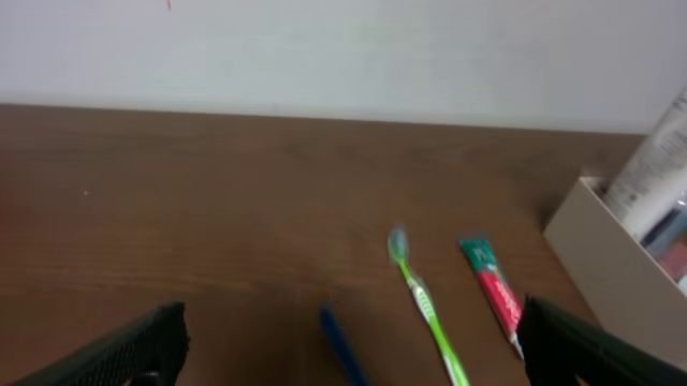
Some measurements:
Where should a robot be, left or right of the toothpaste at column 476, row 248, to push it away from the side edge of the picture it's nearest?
right
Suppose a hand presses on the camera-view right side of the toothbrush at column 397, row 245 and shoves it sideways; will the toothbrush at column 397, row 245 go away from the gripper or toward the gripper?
toward the gripper
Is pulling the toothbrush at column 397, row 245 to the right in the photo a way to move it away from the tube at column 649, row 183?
no
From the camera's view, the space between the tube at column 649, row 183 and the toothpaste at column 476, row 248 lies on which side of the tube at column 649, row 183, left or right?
left
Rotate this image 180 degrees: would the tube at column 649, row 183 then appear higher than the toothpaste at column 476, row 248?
no
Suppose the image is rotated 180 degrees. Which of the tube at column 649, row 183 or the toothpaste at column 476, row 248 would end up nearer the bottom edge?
the tube
